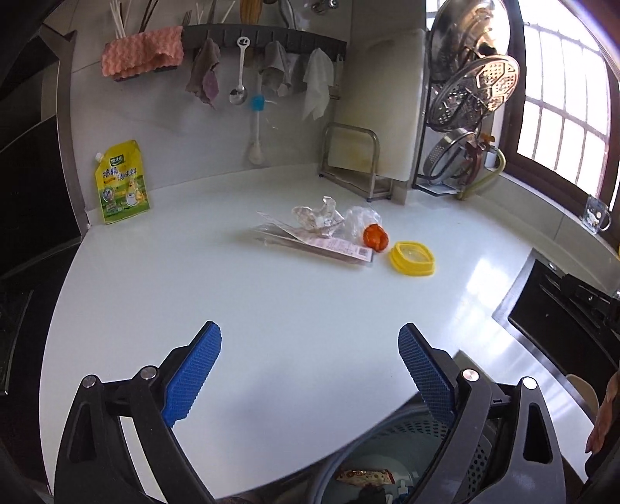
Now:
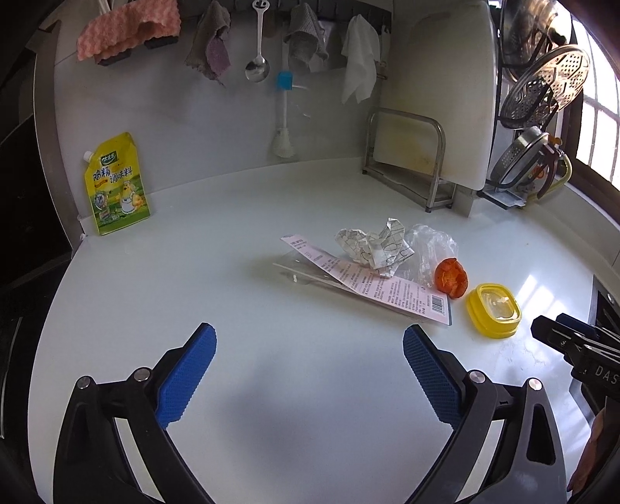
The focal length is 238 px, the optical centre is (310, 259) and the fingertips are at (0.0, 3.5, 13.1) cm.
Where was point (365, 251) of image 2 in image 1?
[311, 219]
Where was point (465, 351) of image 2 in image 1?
[386, 283]
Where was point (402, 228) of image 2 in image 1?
[334, 202]
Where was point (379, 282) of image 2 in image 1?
[321, 239]
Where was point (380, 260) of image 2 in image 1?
[320, 223]
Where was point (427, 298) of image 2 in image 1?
[355, 248]
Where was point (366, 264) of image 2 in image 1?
[313, 230]
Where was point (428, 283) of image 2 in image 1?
[358, 241]
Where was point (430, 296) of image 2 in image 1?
[358, 248]
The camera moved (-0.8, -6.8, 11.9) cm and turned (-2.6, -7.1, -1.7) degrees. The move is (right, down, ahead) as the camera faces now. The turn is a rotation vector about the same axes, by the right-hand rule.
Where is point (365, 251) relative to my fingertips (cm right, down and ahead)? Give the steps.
In image 1: (311, 219)
Lens distortion: small
With the camera's turn undone = (311, 219) rotated by (2.6, 7.1, 1.7) degrees = (342, 208)
Shift in y = 208 − 251 = -43 px
Pixels from centre = 208 − 259 = -51 px
Depth = (focal length × move down − pixels from centre × move ahead) ÷ shift = (238 × (-6.8) − (-51) × 11.9) ÷ (-43) = (-1618.4 − (-606.9)) ÷ (-43) = -1011.5 ÷ (-43) = 23.5 cm
Right of the camera ≈ 5.6 cm
Down from the camera ≈ -0.8 cm
Offset = (right, down, depth) − fingertips = (5.6, -0.8, 23.5) − (0.0, 3.5, 13.1) = (5.6, -4.3, 10.4) cm
Is that point where the fingertips would close? no
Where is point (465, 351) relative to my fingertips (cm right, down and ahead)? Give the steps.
In image 1: (386, 283)
Lens distortion: too large to triangulate
Depth ≈ 17.8 cm
Right of the camera ≈ 14.8 cm
Down from the camera ≈ 8.7 cm
Offset = (right, down, depth) − fingertips = (14.8, 8.7, 17.8) − (0.0, 3.5, 13.1) = (14.8, 5.2, 4.7) cm
Is that point where the fingertips would close? no
